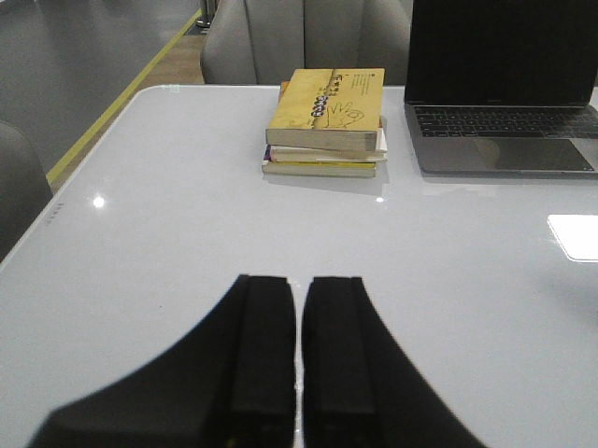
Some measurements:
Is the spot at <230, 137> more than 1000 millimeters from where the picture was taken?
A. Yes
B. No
B
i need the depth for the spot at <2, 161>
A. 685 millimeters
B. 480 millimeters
A
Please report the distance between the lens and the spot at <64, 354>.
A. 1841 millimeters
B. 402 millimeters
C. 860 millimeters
B
